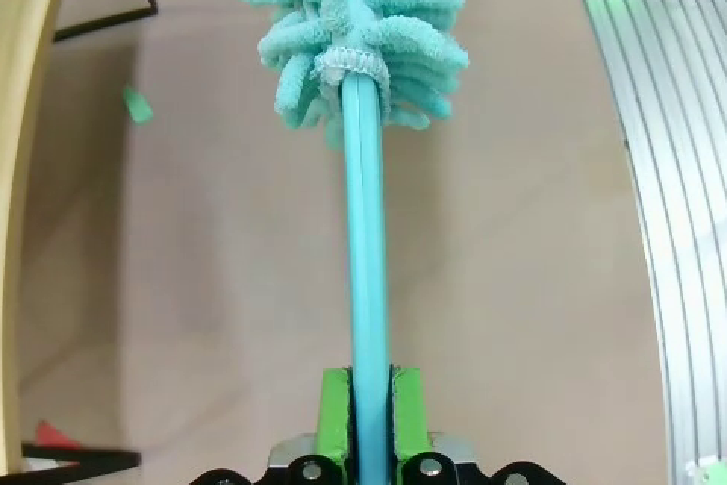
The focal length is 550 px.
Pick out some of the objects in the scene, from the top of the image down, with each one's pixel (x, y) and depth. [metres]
green paper scrap: [138, 106], 0.448 m
red paper scrap: [47, 434], 0.384 m

